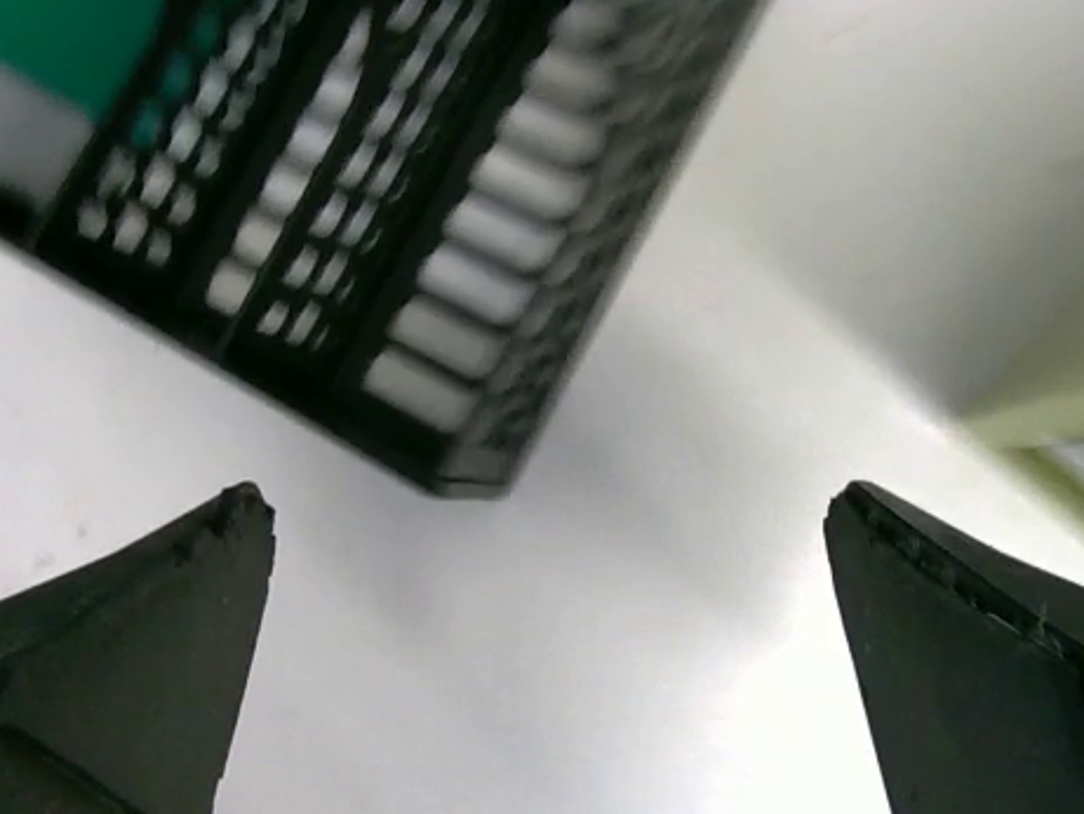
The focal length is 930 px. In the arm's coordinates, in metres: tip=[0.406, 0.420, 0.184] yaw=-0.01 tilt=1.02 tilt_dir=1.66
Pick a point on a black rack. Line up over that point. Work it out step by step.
Black rack: at (372, 175)
Going straight down, the gripper lands at: (642, 510)
Gap right in the picture ≈ -0.094 m
Gap up in the picture ≈ 0.124 m
Picture right, in the arm's axes = (cos(yaw), sin(yaw)) = (cos(-0.01), sin(-0.01)) = (1.000, -0.010)
Picture up, in the arm's axes = (-sin(yaw), cos(yaw)) = (0.010, 1.000)
Move = gap right × picture right + gap up × picture up = -0.094 × (1.000, -0.010) + 0.124 × (0.010, 1.000) = (-0.093, 0.125) m
New position = tip + move = (0.406, 0.420) + (-0.093, 0.125) = (0.313, 0.545) m
Distance to move = √((-0.093)² + 0.125²) = 0.156 m
Lined up before moving (within 0.02 m)? 0.156 ≥ 0.02, so no
